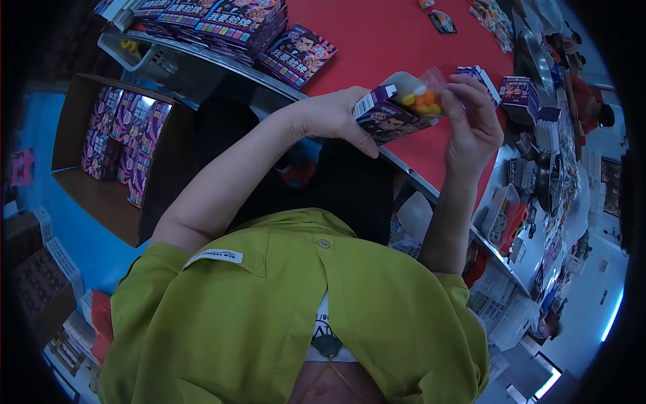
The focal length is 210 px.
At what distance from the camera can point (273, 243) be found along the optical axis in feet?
0.633

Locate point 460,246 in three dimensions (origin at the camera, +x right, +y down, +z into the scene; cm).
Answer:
(21.2, 6.7, 25.3)

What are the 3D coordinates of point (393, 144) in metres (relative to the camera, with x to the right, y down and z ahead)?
(0.462, -0.357, 1.189)

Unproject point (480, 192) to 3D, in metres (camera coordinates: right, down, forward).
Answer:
(0.389, -0.024, 0.386)

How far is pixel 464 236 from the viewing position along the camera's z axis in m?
0.247

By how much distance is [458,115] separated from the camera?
0.155 meters

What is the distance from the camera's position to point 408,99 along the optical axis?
176 millimetres

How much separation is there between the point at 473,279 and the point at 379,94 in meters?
1.256

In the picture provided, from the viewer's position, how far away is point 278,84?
0.887 feet

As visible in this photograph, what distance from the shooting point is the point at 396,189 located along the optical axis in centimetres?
84.4

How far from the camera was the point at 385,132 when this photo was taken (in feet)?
0.759

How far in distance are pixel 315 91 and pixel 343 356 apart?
0.336m

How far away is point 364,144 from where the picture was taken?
21.8cm

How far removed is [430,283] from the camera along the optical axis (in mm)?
207
